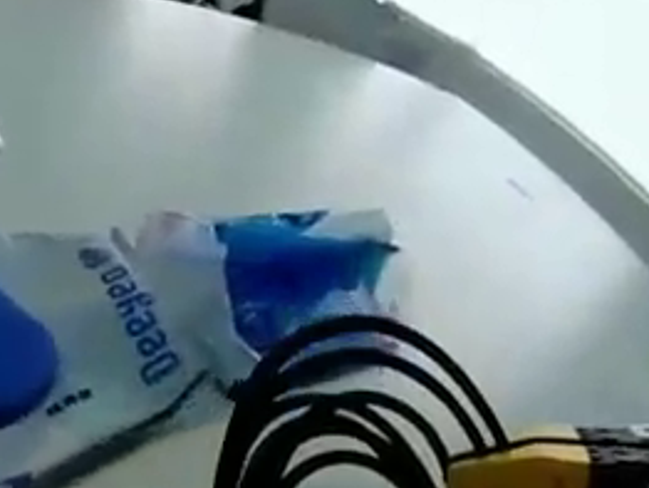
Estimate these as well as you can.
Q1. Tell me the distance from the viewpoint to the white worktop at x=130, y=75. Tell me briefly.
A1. The depth of the white worktop at x=130, y=75 is 43.8 centimetres.

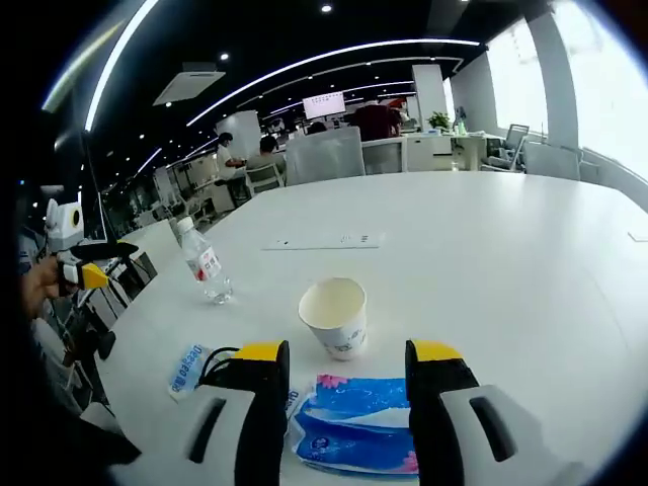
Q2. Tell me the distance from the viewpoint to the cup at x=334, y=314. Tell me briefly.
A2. The depth of the cup at x=334, y=314 is 23.1 centimetres.

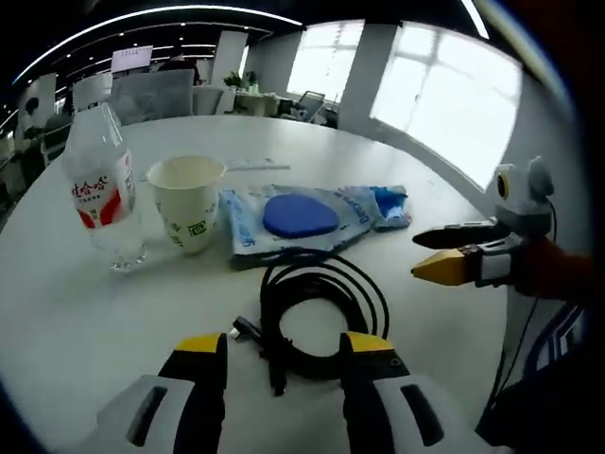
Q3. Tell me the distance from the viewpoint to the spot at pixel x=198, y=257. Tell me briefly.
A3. The depth of the spot at pixel x=198, y=257 is 19.5 centimetres.

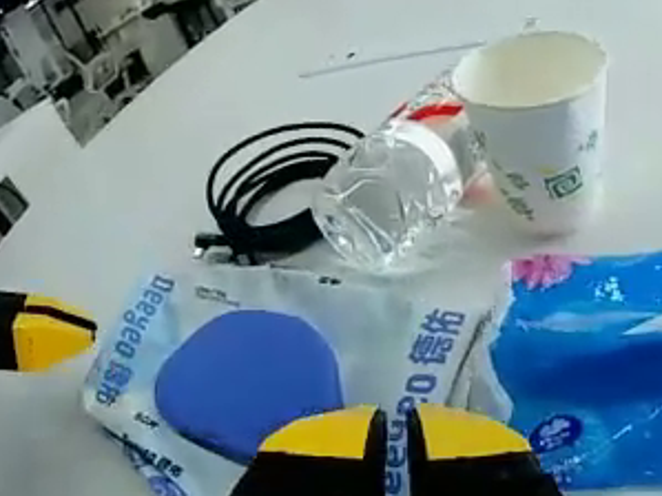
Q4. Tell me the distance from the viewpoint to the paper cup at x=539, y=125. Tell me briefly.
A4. The depth of the paper cup at x=539, y=125 is 16.4 centimetres.

